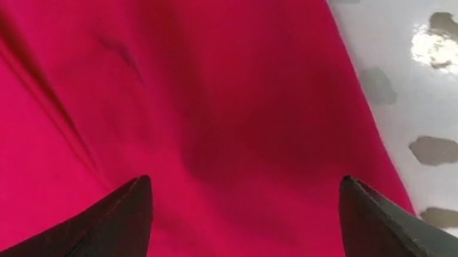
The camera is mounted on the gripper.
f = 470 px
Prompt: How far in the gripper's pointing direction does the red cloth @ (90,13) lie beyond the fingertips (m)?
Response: 0.044

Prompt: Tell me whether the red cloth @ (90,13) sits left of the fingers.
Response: yes

